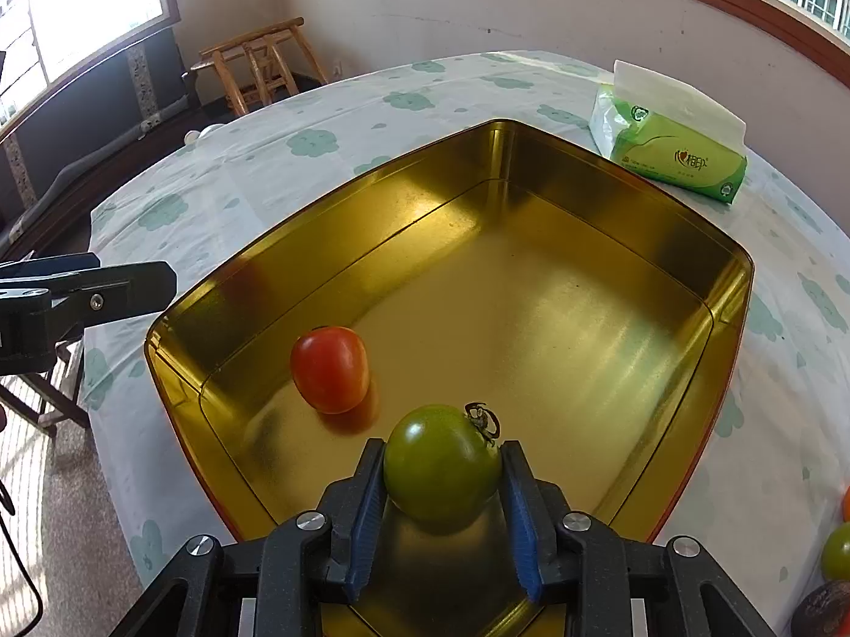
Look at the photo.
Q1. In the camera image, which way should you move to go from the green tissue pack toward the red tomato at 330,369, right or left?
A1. left

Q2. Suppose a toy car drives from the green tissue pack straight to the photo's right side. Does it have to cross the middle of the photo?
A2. no

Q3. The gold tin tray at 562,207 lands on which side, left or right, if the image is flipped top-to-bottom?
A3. right

